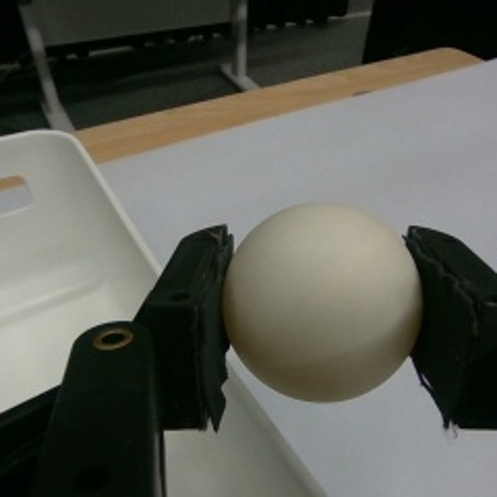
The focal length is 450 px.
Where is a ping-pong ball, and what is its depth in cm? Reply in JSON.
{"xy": [322, 284], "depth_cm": 7.9}
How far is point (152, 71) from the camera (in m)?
1.976
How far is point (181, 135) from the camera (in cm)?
45.5
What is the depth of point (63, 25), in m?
1.532
